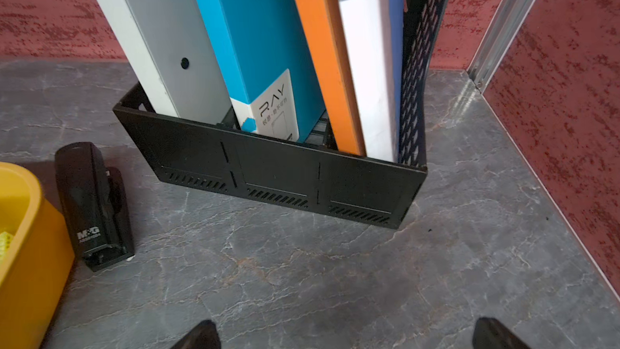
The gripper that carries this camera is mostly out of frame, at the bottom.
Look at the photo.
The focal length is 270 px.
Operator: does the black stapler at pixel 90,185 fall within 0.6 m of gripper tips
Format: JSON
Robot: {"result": true}
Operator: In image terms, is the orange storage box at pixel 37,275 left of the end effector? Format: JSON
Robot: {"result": true}
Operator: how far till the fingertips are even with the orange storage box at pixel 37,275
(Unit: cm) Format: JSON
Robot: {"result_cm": 6.6}
